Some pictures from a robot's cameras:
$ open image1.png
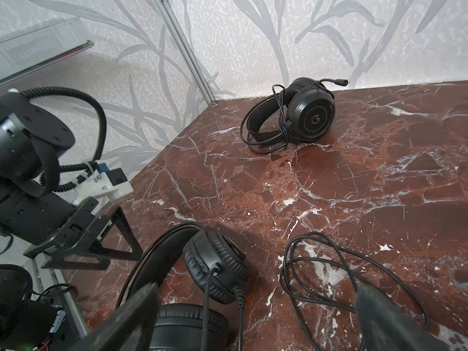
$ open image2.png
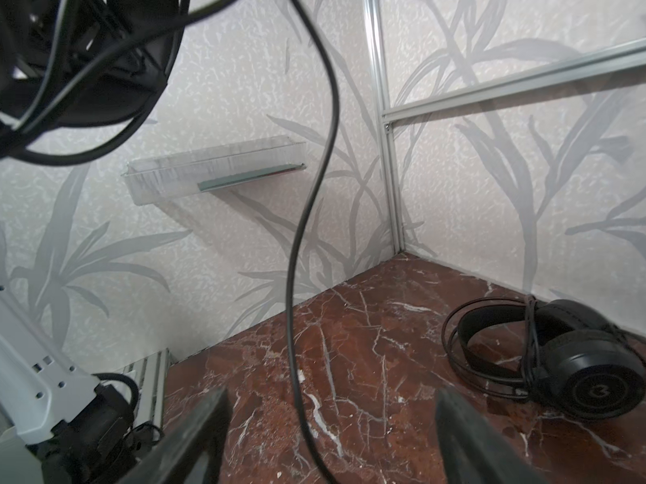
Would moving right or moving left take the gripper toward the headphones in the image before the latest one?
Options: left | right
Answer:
right
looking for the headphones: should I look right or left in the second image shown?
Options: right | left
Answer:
right
